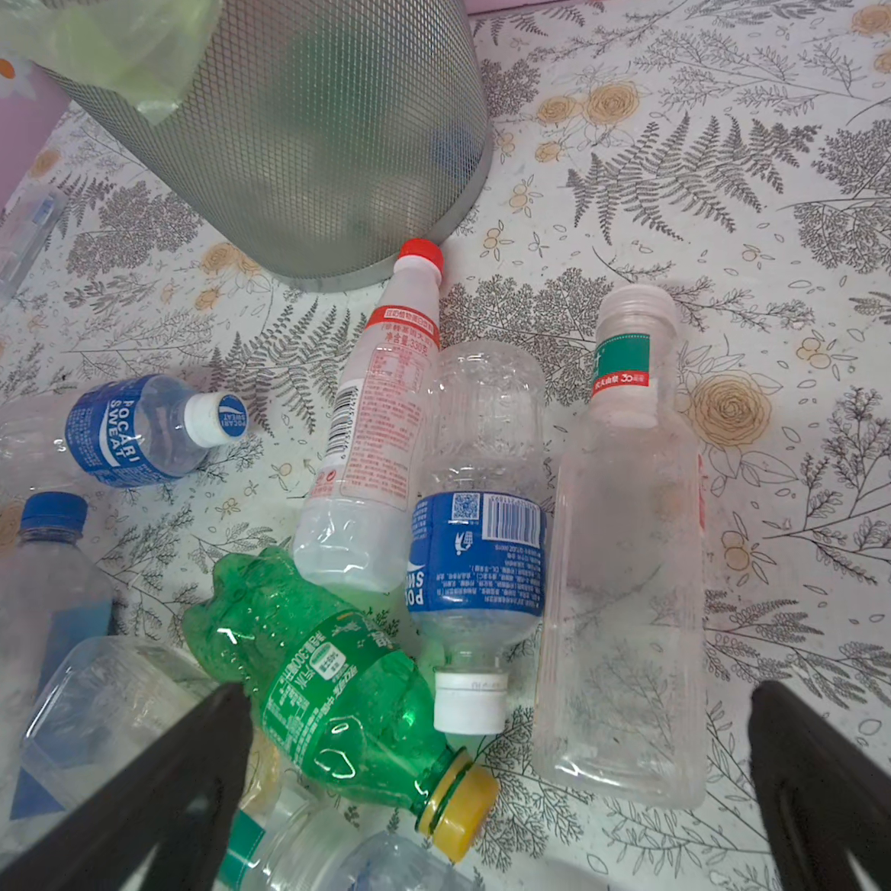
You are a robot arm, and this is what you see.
- In image coordinates where x increases rightward, what sign, positive or negative, does the horizontal displacement from the green bottle located at column 338, row 692 to the green-and-red neck label located at column 623, row 355 have?
= positive
- Between the claim that the green bottle located at column 338, row 692 is further left than the green-and-red neck label located at column 623, row 355 and the claim that the green-and-red neck label located at column 623, row 355 is further left than the green bottle located at column 338, row 692, which is correct, the second claim or the first claim?
= the first claim
